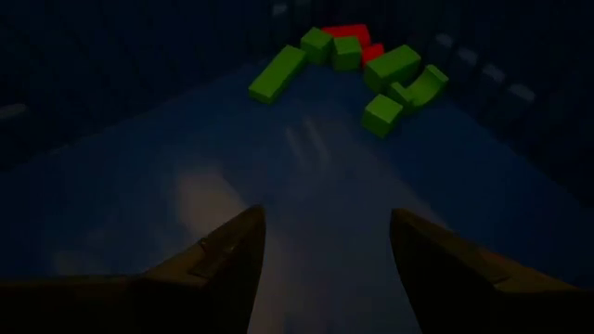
Q: If this image were displayed normally, would the greenish rectangular block near column 393, row 68 show up on the right or left half?
A: right
Q: If something is placed just right of the greenish rectangular block near column 393, row 68 in the picture, is it on the side of the greenish rectangular block near column 393, row 68 that faces the green block near column 271, row 83?
A: no
Q: Would it be false to say the red block near column 374, row 50 is to the left of the green block near column 271, row 83 from the camera's view?
A: yes
